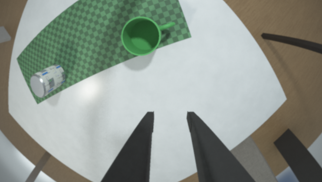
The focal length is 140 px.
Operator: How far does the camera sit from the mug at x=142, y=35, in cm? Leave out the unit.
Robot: 33.8
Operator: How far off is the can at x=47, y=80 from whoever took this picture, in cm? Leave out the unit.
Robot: 30.7
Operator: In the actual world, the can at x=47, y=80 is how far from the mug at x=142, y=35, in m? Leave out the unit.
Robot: 0.298
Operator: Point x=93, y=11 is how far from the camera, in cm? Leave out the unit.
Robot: 31.3
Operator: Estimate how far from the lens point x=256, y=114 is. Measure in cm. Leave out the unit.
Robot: 43.7
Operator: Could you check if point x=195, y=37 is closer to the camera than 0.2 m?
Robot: No
